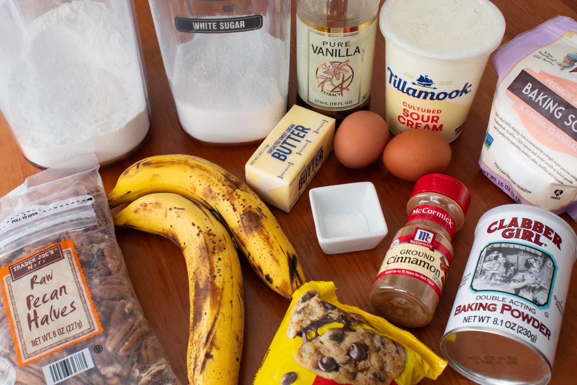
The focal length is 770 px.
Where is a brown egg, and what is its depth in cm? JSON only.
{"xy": [417, 154], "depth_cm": 60.9}
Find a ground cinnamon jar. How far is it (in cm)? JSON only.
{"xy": [421, 252], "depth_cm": 54.6}
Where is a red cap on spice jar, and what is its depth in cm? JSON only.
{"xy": [444, 188], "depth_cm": 57.6}
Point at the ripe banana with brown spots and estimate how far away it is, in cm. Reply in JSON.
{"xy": [227, 206], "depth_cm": 59.1}
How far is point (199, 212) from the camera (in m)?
0.59
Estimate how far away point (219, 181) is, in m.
0.60
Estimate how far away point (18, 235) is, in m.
0.57
